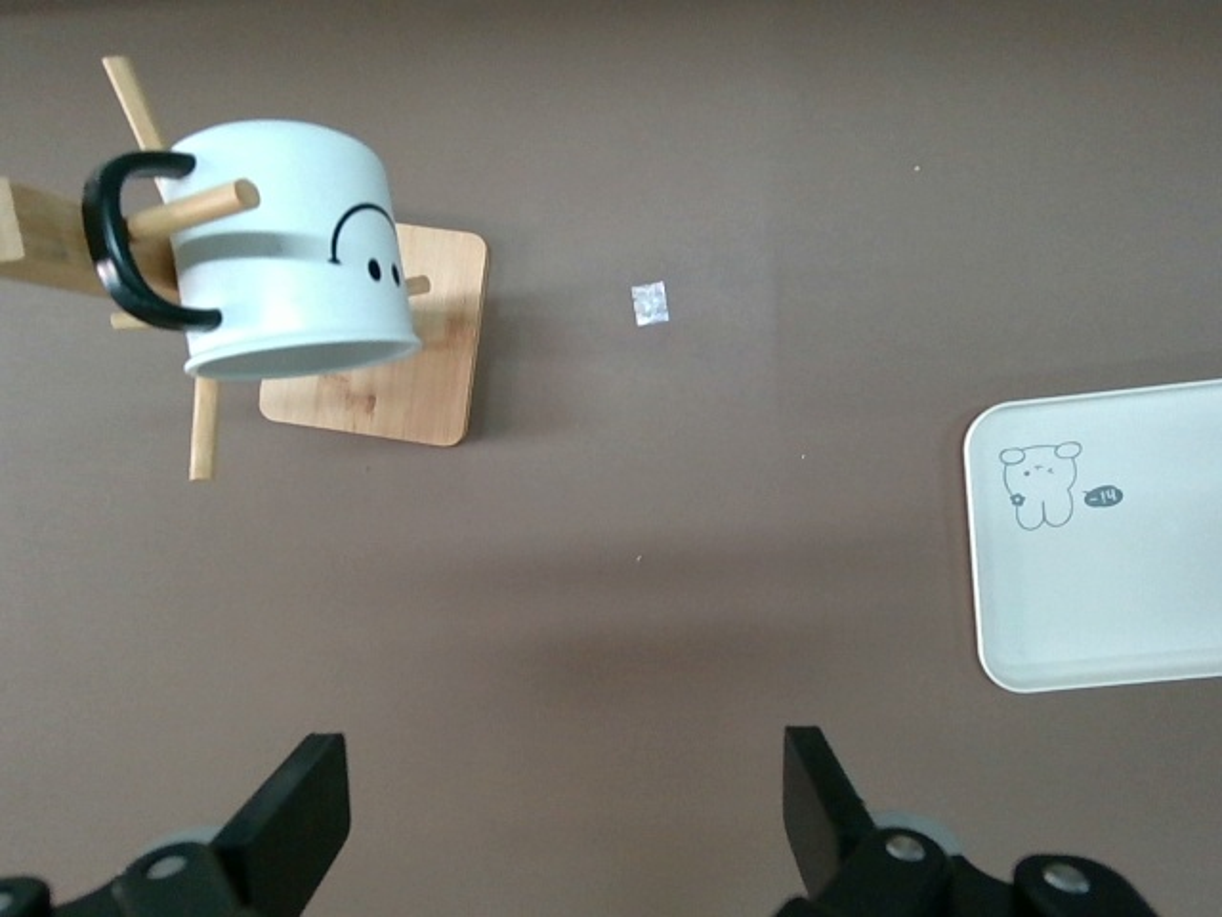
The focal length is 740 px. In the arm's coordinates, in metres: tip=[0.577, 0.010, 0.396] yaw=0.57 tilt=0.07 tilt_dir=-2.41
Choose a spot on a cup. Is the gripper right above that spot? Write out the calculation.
Cup: pixel (287, 253)
Where the gripper would land: (639, 496)
Gap right in the picture ≈ -0.119 m
Gap up in the picture ≈ 0.133 m
Picture right, in the arm's axes = (cos(yaw), sin(yaw)) = (cos(0.57), sin(0.57)) = (0.842, 0.540)
Picture up, in the arm's axes = (-sin(yaw), cos(yaw)) = (-0.540, 0.842)
Move = gap right × picture right + gap up × picture up = -0.119 × (0.842, 0.540) + 0.133 × (-0.540, 0.842) = (-0.172, 0.048) m
Target = tip + move = (0.577, 0.010) + (-0.172, 0.048) = (0.405, 0.058) m
Length of the move = √((-0.172)² + 0.048²) = 0.179 m
Lined up (within 0.02 m)? 0.179 ≥ 0.02, so no
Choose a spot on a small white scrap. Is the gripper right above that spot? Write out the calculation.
Small white scrap: pixel (652, 304)
Where the gripper would land: (639, 496)
Gap right in the picture ≈ 0.012 m
Gap up in the picture ≈ 0.144 m
Picture right, in the arm's axes = (cos(yaw), sin(yaw)) = (cos(0.57), sin(0.57)) = (0.842, 0.540)
Picture up, in the arm's axes = (-sin(yaw), cos(yaw)) = (-0.540, 0.842)
Move = gap right × picture right + gap up × picture up = 0.012 × (0.842, 0.540) + 0.144 × (-0.540, 0.842) = (-0.068, 0.128) m
Target = tip + move = (0.577, 0.010) + (-0.068, 0.128) = (0.509, 0.138) m
Length of the move = √((-0.068)² + 0.128²) = 0.145 m
Lined up (within 0.02 m)? 0.145 ≥ 0.02, so no
